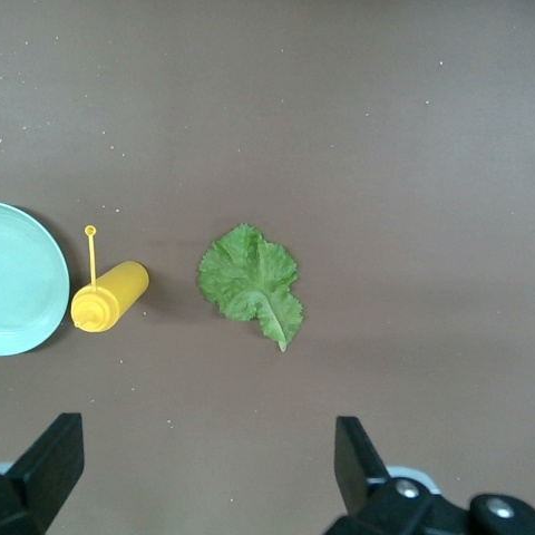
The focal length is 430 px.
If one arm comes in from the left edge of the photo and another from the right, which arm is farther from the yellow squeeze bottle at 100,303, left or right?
right
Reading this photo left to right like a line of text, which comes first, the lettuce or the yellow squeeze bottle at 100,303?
the yellow squeeze bottle
